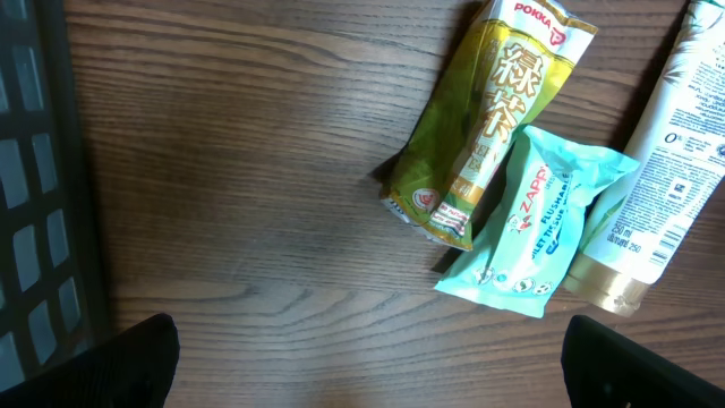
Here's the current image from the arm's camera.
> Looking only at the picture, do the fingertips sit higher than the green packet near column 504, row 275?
No.
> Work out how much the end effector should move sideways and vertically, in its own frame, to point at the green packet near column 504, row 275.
Right 8.9 centimeters, down 6.9 centimeters.
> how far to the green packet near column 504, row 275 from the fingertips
16.3 centimeters.
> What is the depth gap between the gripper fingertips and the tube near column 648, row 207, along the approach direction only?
12.0 centimeters.
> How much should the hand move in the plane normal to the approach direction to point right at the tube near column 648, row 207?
Right 16.7 centimeters, down 2.3 centimeters.
